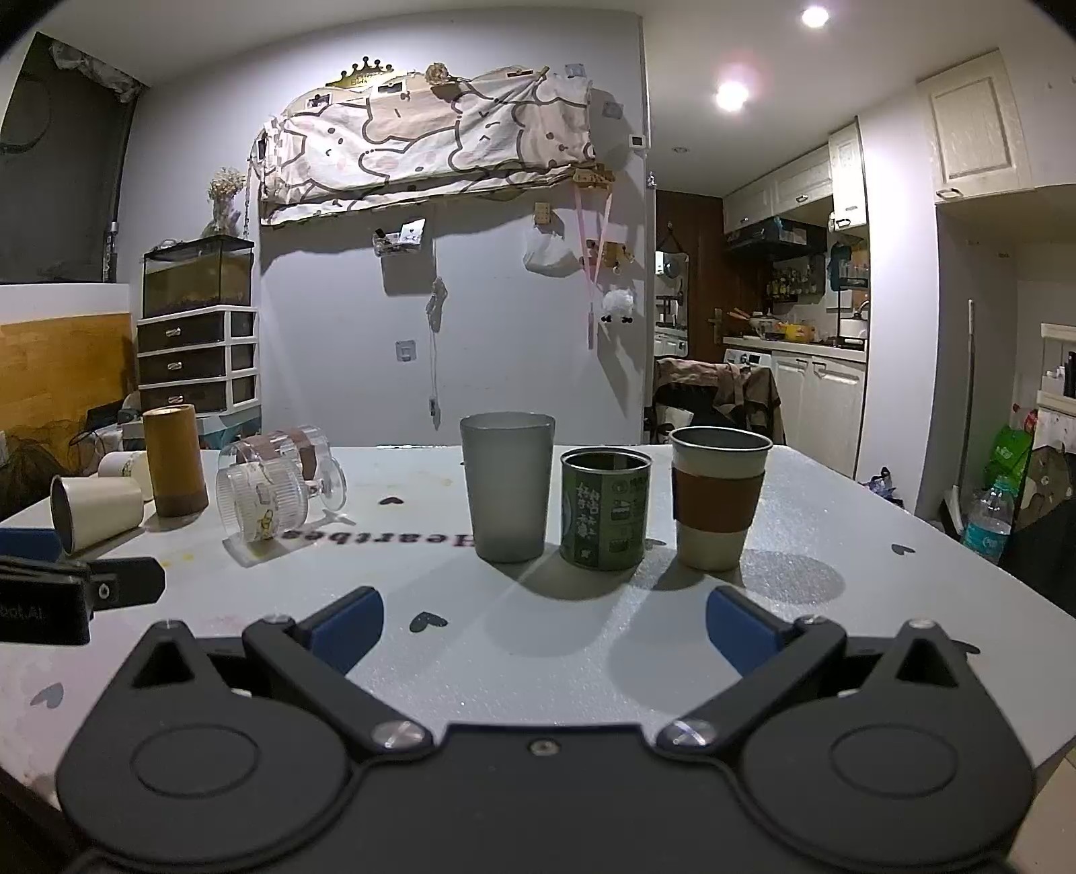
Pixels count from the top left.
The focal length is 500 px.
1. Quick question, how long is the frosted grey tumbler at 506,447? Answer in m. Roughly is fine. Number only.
0.12
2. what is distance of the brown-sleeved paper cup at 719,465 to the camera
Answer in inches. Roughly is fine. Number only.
14
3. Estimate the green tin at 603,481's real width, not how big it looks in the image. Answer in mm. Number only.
66
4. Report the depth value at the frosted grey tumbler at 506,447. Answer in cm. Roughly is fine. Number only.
37
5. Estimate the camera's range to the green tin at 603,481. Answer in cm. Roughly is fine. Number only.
37
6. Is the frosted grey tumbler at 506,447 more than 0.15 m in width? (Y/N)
N
